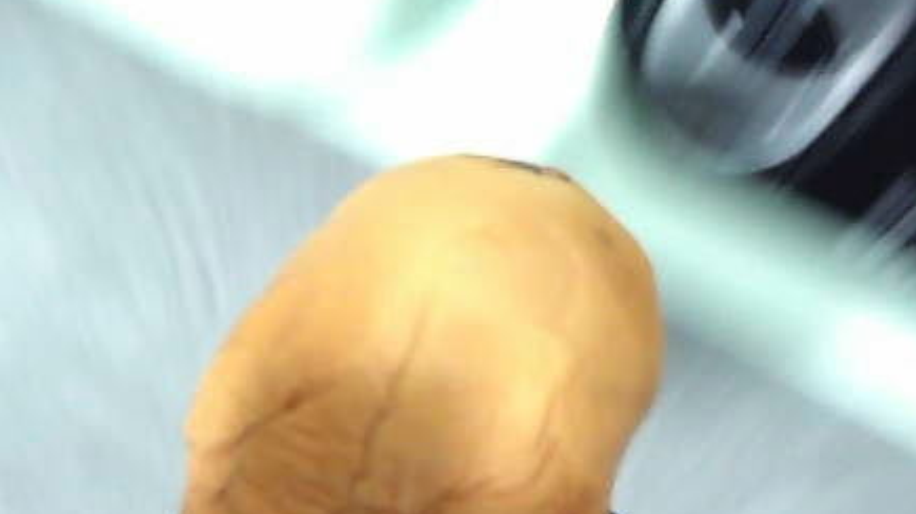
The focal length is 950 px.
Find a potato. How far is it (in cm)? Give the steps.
Location: (420, 489)
Edges: (186, 484), (611, 484)
Apparent size = 611 - 186 = 425 px
Actual size: about 4.2 cm
Distance from the camera = focal length * actual size / apparent size = 950 * 4.2 / 425 = 9.4 cm
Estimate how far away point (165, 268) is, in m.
0.261
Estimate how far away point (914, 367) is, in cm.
21.1
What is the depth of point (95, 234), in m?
0.266
